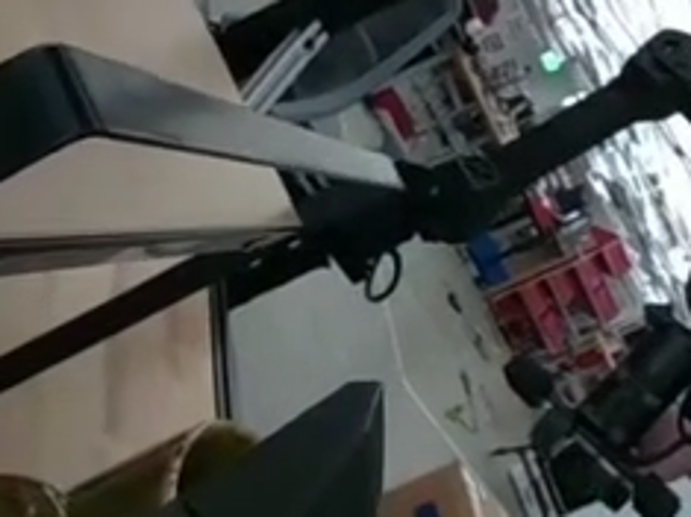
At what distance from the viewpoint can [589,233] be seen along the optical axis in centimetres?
457.9

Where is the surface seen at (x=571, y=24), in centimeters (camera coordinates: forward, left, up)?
(447.3, -109.1, 112.3)

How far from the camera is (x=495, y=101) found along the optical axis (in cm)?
450.0

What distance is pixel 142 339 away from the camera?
1.660 feet

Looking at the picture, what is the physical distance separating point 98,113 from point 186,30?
0.649 ft

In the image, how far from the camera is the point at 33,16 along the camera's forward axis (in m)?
0.194

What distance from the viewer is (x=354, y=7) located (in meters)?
0.780

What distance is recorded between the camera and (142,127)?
115 mm

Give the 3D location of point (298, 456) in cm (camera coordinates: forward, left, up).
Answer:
(8.7, 0.4, -1.8)

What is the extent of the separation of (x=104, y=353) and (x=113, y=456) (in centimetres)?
5.4

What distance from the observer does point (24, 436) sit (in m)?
0.385

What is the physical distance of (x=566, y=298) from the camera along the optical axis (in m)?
4.606

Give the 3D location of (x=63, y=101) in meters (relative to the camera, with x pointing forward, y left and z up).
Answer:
(0.104, 0.029, 0.016)

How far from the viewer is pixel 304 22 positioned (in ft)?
2.585

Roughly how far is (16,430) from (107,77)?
11.78 inches

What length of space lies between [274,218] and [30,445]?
16.5 cm
